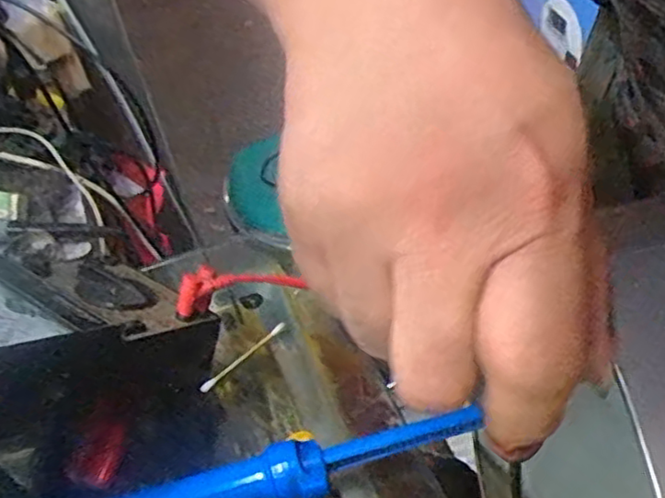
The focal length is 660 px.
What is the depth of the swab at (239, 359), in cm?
42.9
